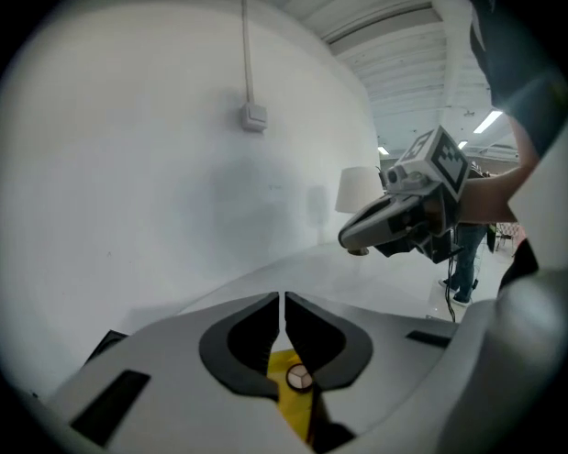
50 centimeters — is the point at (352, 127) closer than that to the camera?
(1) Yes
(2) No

(2)

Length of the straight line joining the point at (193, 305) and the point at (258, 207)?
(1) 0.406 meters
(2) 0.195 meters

(1)

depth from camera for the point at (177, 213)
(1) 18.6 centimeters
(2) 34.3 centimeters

(2)

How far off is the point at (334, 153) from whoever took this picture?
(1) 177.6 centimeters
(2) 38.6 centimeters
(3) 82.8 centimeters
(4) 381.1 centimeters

(3)

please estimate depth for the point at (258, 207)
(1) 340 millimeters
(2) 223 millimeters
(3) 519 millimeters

(3)

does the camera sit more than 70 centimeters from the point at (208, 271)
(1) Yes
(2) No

(2)

